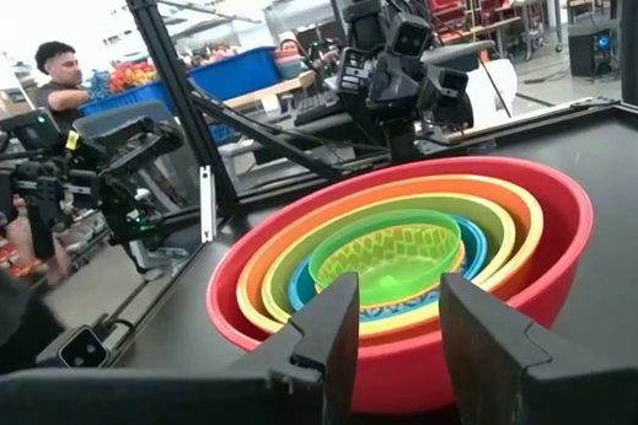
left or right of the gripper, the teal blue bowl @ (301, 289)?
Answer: left
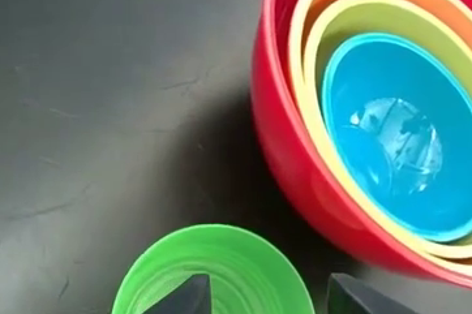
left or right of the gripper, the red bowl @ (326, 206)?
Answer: right
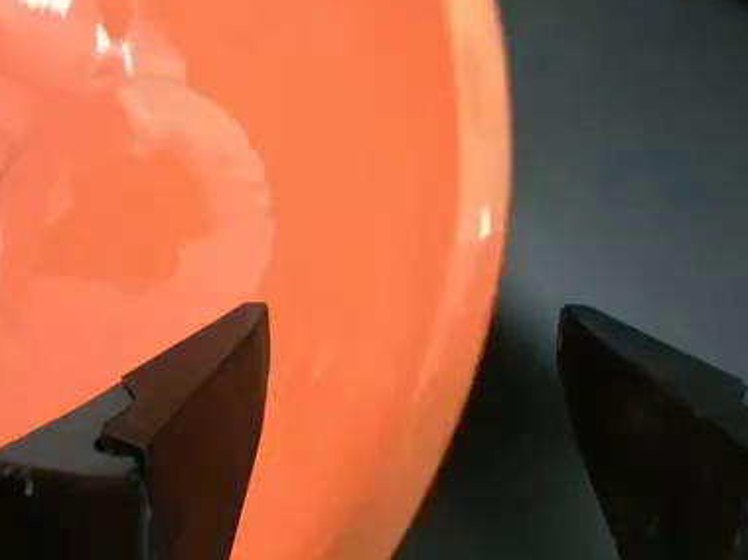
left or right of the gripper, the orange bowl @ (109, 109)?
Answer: left
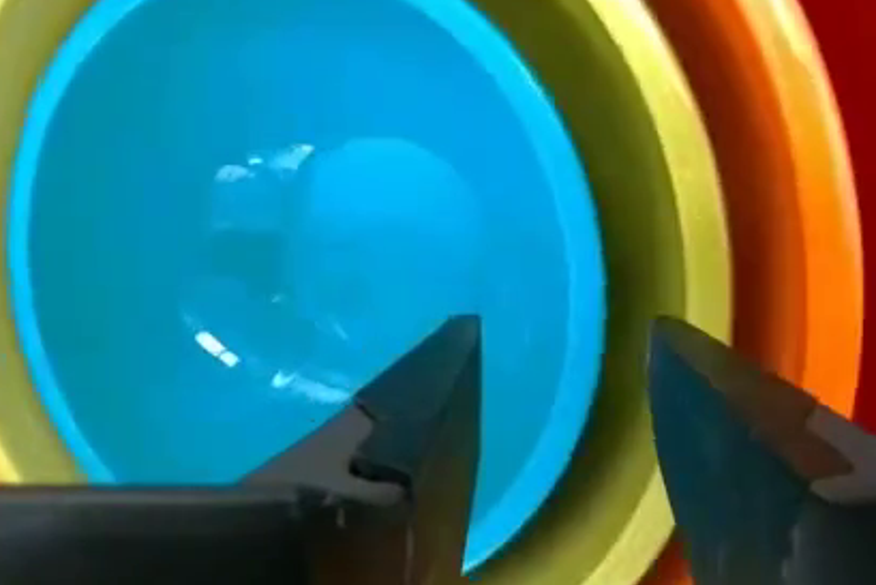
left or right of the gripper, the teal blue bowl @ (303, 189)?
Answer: left
